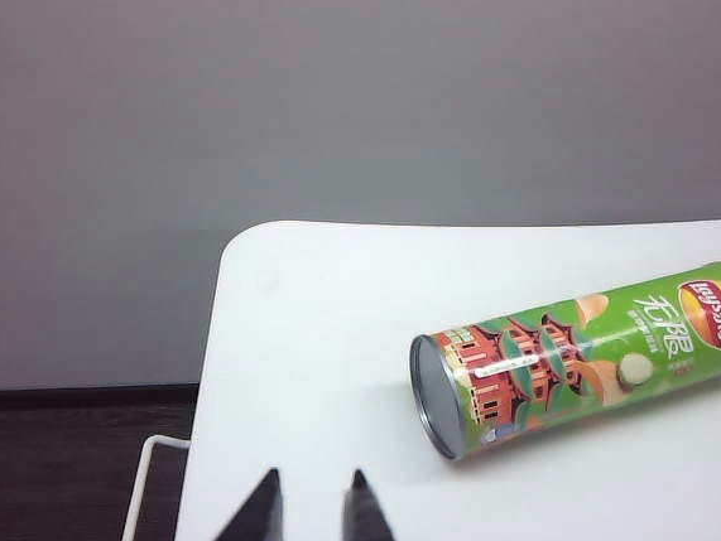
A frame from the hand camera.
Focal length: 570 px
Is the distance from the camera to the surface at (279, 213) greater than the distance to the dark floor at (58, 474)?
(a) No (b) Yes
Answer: (a) No
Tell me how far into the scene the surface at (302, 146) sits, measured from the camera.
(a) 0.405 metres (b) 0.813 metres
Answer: (b) 0.813 metres
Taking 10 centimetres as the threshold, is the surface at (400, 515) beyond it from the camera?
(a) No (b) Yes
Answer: (b) Yes
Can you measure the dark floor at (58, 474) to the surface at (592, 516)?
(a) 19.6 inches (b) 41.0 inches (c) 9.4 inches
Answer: (b) 41.0 inches
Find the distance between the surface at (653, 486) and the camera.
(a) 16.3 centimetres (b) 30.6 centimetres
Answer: (b) 30.6 centimetres
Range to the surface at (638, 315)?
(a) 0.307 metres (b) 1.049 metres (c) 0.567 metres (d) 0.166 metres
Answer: (a) 0.307 metres
